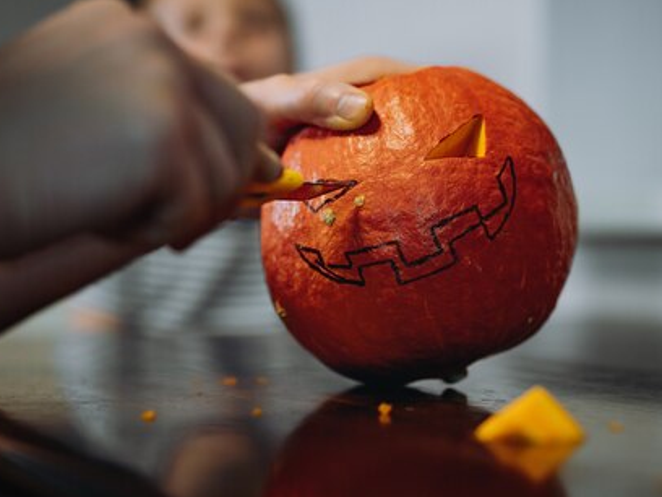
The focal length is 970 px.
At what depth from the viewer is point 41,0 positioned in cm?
270

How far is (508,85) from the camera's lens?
5.78ft

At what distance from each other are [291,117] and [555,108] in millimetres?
1107

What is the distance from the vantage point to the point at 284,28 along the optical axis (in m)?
1.97

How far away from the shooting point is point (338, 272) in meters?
0.56

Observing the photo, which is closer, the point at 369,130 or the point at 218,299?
the point at 369,130

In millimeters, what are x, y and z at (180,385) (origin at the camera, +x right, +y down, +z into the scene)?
(-97, 89, 633)

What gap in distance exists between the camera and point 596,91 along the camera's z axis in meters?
1.64

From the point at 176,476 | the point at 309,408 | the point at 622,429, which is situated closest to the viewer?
the point at 176,476

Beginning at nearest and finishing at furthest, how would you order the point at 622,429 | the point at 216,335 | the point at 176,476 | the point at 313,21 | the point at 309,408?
the point at 176,476 < the point at 622,429 < the point at 309,408 < the point at 216,335 < the point at 313,21

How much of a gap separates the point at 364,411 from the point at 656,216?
1.07 m

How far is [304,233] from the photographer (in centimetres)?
57

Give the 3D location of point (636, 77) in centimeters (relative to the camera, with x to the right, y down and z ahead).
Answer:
(52, -29, 165)

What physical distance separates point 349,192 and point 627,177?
1.22 meters

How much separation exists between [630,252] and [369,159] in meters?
1.10

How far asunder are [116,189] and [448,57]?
1.59 m

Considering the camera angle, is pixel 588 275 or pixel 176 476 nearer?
pixel 176 476

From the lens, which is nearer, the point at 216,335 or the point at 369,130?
the point at 369,130

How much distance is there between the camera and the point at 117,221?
0.35m

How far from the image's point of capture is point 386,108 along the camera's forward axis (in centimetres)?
57

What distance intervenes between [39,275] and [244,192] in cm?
29

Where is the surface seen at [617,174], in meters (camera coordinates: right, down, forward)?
(0.49, -0.13, 1.66)

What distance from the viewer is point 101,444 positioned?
428mm
